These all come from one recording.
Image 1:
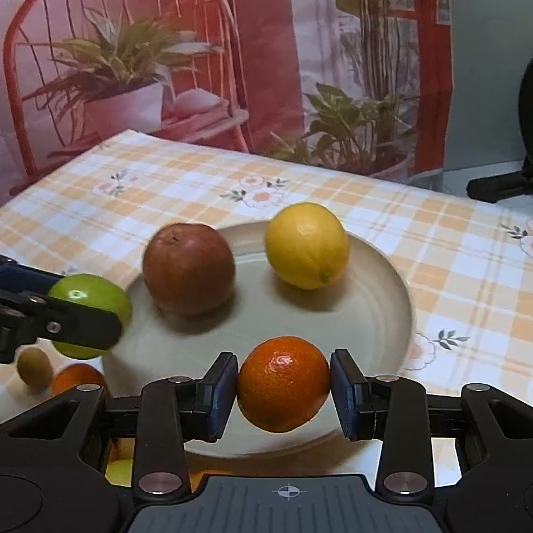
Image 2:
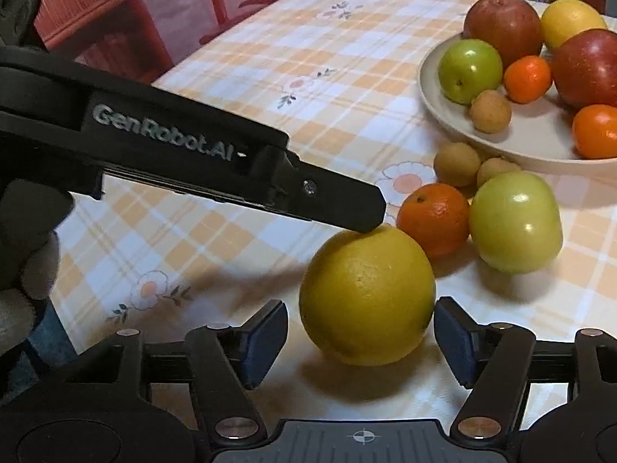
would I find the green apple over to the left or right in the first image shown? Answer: left
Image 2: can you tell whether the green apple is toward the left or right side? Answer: right
